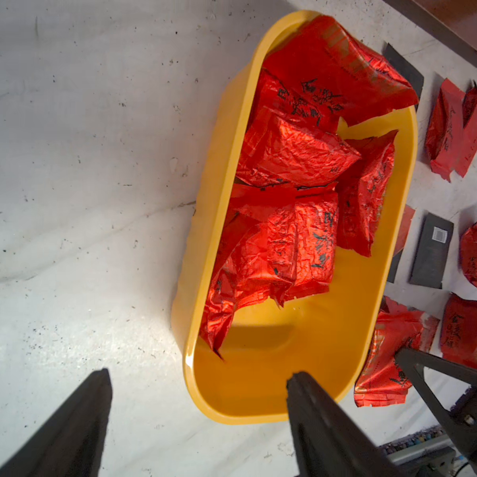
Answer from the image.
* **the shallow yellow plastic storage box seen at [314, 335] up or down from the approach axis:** Down.
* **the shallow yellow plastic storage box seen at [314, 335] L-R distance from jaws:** Right by 11 centimetres.
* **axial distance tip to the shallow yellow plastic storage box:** 13 centimetres.
